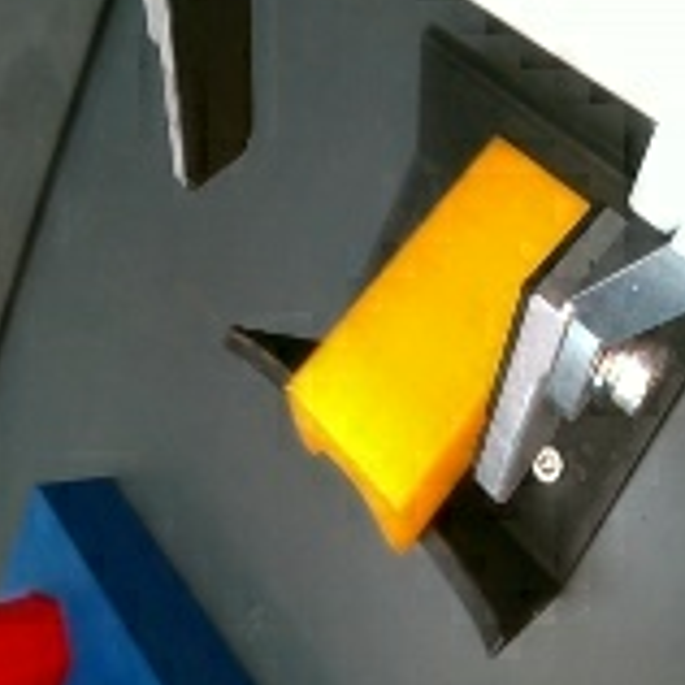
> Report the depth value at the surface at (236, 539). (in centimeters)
Estimated at 32.5cm.
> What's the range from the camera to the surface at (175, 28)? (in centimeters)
Roughly 13.2cm from the viewpoint.
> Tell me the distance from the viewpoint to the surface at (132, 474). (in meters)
It's 0.363m away.
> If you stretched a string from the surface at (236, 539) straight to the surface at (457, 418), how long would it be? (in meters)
Straight line: 0.163m.
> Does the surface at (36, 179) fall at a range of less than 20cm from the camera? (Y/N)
N
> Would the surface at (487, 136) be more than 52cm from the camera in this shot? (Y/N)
N
